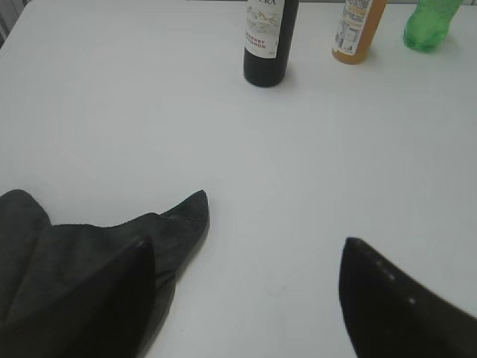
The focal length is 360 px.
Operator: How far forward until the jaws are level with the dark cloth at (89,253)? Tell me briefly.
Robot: 0.151 m ahead.
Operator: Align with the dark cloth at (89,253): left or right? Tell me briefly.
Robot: My answer: left.
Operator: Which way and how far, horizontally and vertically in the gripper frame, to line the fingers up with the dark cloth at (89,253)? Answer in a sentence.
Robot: It's 0.124 m left and 0.095 m down in the gripper's frame.
